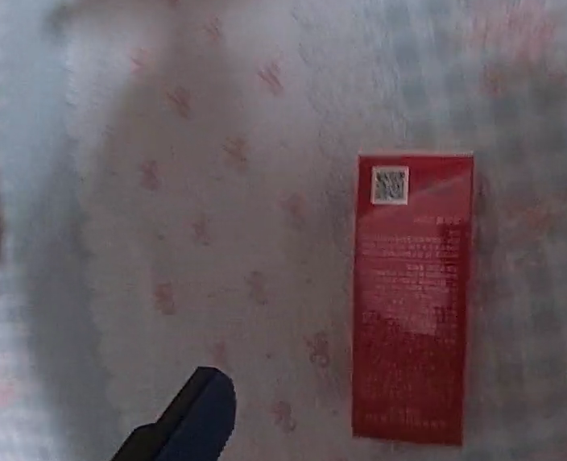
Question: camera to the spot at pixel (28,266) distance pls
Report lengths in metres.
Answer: Around 0.254 metres

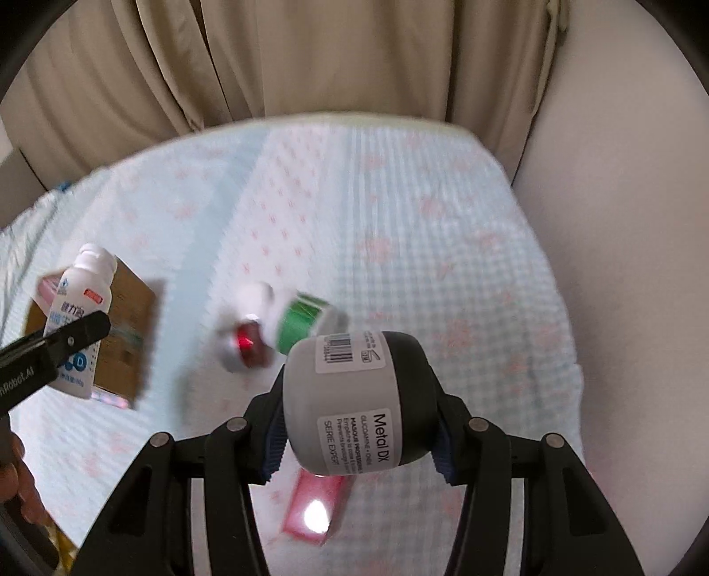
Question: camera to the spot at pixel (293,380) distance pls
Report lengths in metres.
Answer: Around 0.085 metres

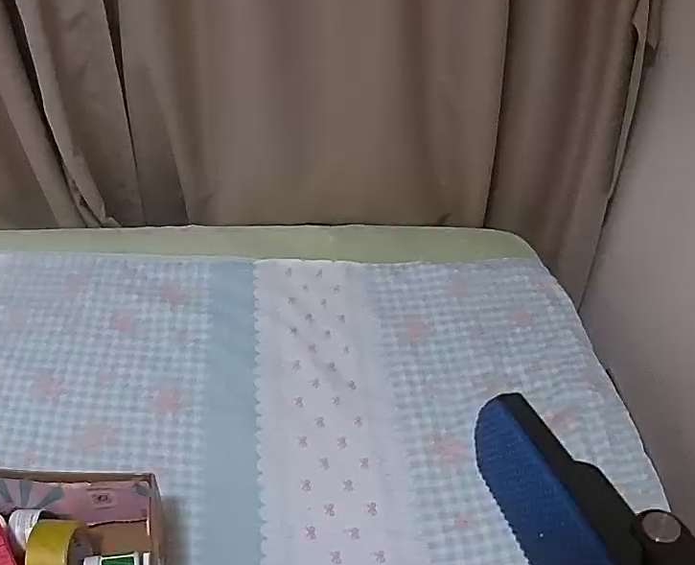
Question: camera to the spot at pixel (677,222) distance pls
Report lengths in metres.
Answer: Around 0.844 metres

